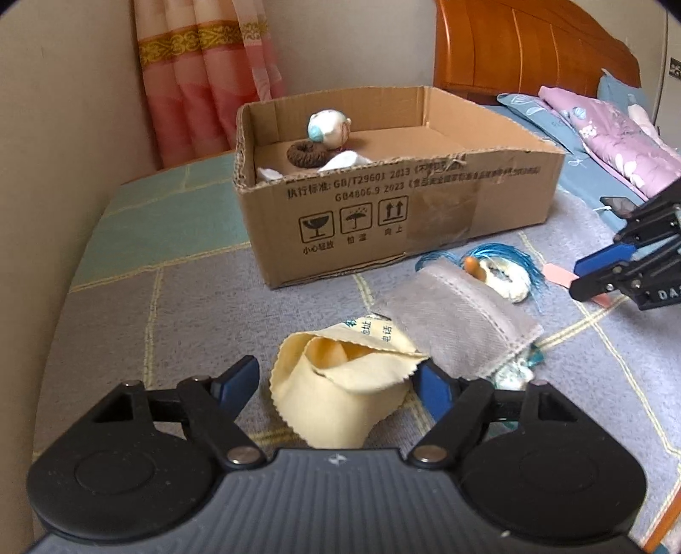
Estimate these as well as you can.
Which is the closer of the two, the point at (367, 220) or the crumpled yellow cloth @ (341, 384)?
the crumpled yellow cloth @ (341, 384)
Tell me the distance between the camera and the point at (436, 122). No need to be exact.
0.37 metres
what is distance between the crumpled yellow cloth @ (341, 384) and the point at (493, 268)
No need to be exact.
0.15 metres
Depth of the point at (493, 268) from the viewer? No need to be exact.
0.20 metres
I want to know how far the point at (453, 170) is from the camera. No need to be exact.
0.18 metres
Of the two, the point at (266, 355) and the point at (193, 486), which is closest to the camera?
the point at (193, 486)
